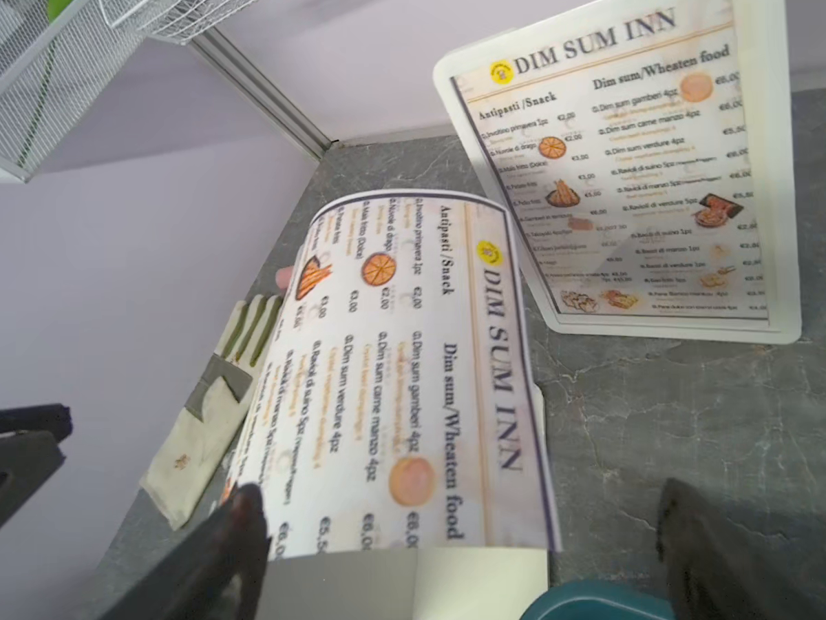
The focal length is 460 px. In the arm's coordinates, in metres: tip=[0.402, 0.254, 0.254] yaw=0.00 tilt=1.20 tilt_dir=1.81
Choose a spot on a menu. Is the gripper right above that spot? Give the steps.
Menu: at (389, 452)
Spot straight below the gripper: (689, 599)
Error right in the picture ≈ -0.046 m
Error up in the picture ≈ 0.026 m
Picture right, in the arm's axes = (cos(yaw), sin(yaw)) = (cos(0.00), sin(0.00)) = (1.000, 0.000)
Picture up, in the arm's axes = (-sin(yaw), cos(yaw)) = (0.000, 1.000)
Move = error right × picture right + error up × picture up = -0.046 × (1.000, 0.000) + 0.026 × (0.000, 1.000) = (-0.046, 0.026) m
Target = tip + move = (0.402, 0.254) + (-0.046, 0.026) = (0.356, 0.280) m
Distance to move = √((-0.046)² + 0.026²) = 0.053 m
Lined up (within 0.02 m)? 0.053 ≥ 0.02, so no
